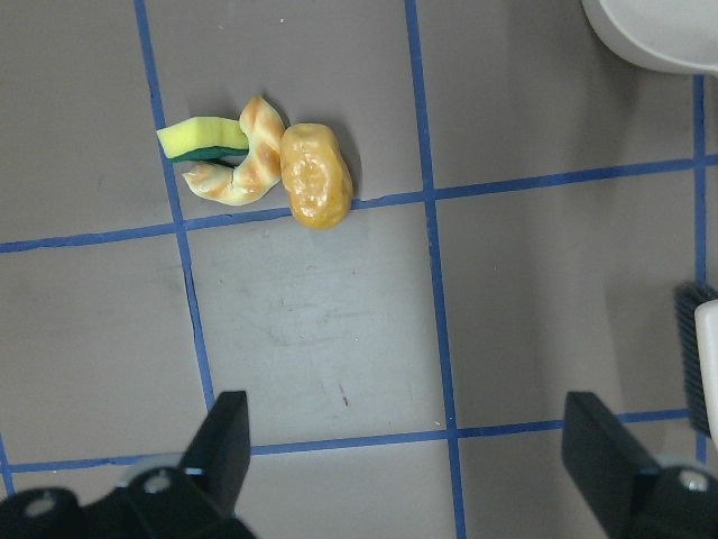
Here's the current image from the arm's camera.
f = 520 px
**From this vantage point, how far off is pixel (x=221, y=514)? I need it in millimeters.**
89 millimeters or so.

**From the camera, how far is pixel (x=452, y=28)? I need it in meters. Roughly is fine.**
It's 0.45 meters away.

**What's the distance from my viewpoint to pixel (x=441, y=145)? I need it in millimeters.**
I'd estimate 468 millimeters.

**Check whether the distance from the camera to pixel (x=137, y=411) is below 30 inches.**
Yep

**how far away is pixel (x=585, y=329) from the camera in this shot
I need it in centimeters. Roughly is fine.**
48 centimeters.

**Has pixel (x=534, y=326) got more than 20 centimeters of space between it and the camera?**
Yep

